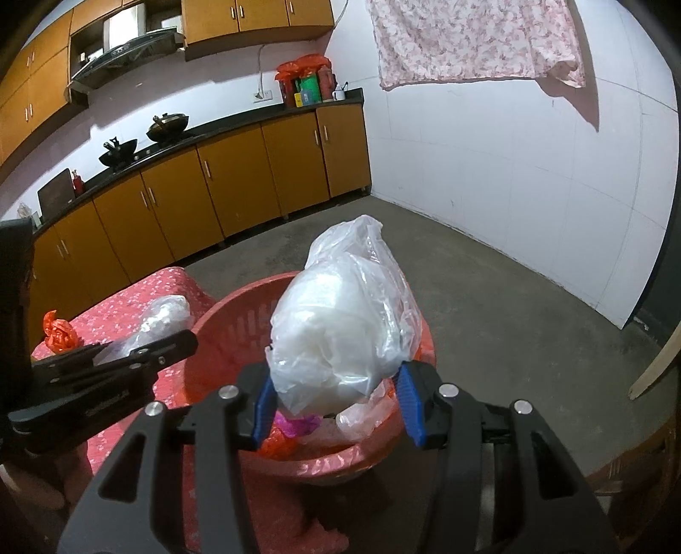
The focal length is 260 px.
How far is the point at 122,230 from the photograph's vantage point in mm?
1190

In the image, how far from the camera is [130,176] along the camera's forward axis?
1.08 metres

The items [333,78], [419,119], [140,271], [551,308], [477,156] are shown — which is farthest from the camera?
[333,78]

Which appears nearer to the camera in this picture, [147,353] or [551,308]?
[147,353]

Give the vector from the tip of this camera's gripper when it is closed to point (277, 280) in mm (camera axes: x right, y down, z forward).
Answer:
(-88, -34, 235)

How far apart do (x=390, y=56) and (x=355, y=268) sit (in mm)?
1653

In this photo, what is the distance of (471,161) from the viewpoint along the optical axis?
108.9 cm

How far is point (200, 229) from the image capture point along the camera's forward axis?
1478mm

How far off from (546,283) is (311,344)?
50.52 inches

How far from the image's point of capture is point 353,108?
156.0 cm

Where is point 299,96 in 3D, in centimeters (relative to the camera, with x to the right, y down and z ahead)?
(-29.3, -134.1, 159.0)

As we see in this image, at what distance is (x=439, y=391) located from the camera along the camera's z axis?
7.5 centimetres

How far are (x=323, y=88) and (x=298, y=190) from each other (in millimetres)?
888

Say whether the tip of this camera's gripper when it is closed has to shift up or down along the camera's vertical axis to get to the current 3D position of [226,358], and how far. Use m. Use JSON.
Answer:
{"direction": "down", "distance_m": 0.067}

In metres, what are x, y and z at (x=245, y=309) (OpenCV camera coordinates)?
(-0.129, 0.042, 0.346)

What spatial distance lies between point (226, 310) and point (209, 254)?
1487mm

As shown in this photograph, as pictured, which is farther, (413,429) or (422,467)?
(422,467)

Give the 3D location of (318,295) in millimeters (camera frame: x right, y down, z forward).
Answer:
(-8, 6, 98)

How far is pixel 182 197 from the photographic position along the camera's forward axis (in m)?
1.33

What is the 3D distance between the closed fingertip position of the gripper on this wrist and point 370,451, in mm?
99

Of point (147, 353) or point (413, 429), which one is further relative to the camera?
point (147, 353)

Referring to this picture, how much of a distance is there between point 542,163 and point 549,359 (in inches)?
30.05

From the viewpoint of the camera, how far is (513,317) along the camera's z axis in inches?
32.76

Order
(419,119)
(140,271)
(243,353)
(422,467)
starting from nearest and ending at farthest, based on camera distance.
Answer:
(243,353) → (422,467) → (419,119) → (140,271)

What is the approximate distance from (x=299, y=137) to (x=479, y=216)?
118.7cm

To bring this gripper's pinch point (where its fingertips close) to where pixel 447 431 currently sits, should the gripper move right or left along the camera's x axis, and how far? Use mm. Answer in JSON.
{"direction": "right", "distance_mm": 30}

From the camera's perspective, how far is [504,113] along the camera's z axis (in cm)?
79.3
